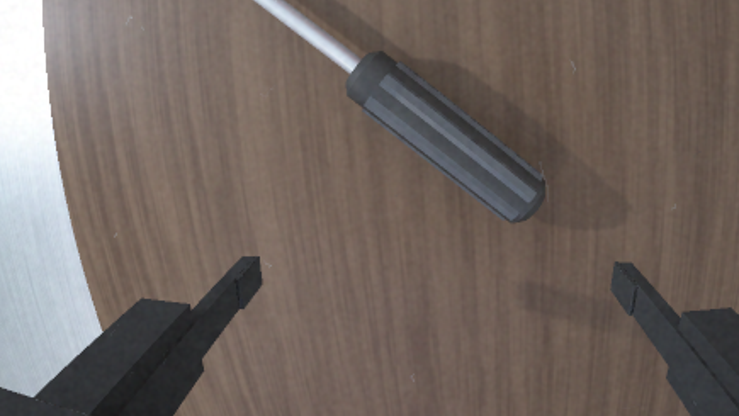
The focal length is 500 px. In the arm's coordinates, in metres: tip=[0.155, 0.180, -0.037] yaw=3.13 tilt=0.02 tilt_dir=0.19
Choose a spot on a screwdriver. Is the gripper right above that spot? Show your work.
Screwdriver: pixel (420, 118)
Where the gripper would land: (439, 228)
Gap right in the image: about -0.007 m
Gap up in the image: about 0.045 m
Image right, in the arm's axes = (cos(yaw), sin(yaw)) = (cos(3.13), sin(3.13)) = (-1.000, 0.012)
Image up, in the arm's axes = (-sin(yaw), cos(yaw)) = (-0.012, -1.000)
Move = gap right * image right + gap up * image up = -0.007 * (-1.000, 0.012) + 0.045 * (-0.012, -1.000) = (0.006, -0.045) m
New position = tip + move = (0.155, 0.180) + (0.006, -0.045) = (0.161, 0.135) m
Length of the move = sqrt(0.006^2 + (-0.045)^2) = 0.045 m
Lined up (within 0.02 m)? 0.045 >= 0.02, so no
